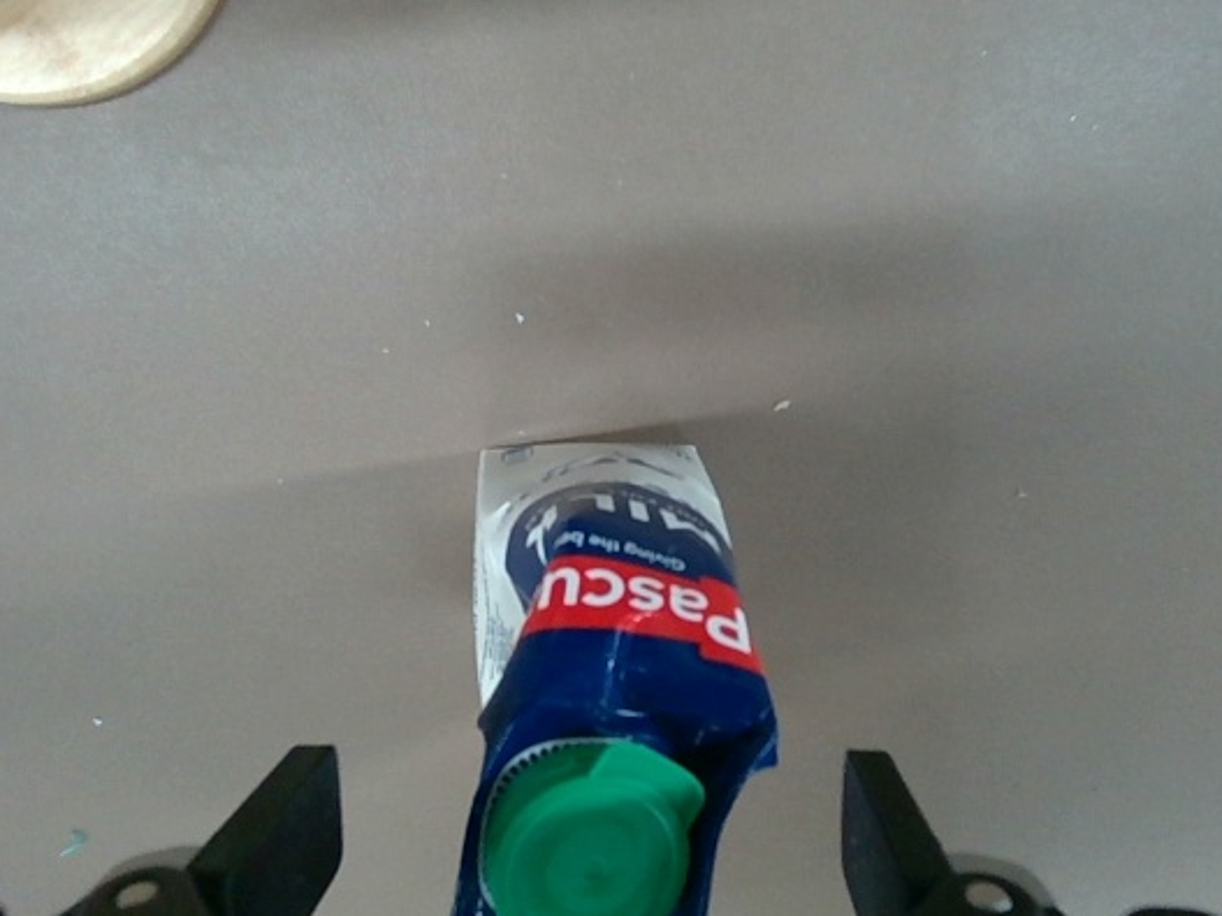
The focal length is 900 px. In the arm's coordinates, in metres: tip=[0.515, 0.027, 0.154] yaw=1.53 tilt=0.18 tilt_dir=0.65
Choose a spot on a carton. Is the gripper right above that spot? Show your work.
Carton: at (606, 669)
Spot straight below the gripper: (590, 806)
Offset right in the image ≈ 0.003 m
Offset up in the image ≈ 0.034 m
Image right, in the arm's axes = (cos(yaw), sin(yaw)) = (cos(1.53), sin(1.53)) = (0.041, 0.999)
Image up, in the arm's axes = (-sin(yaw), cos(yaw)) = (-0.999, 0.041)
Move = offset right × image right + offset up × image up = 0.003 × (0.041, 0.999) + 0.034 × (-0.999, 0.041) = (-0.034, 0.004) m
Target = tip + move = (0.515, 0.027) + (-0.034, 0.004) = (0.481, 0.031) m
Length of the move = √((-0.034)² + 0.004²) = 0.034 m
Lined up (within 0.02 m)? 0.034 ≥ 0.02, so no
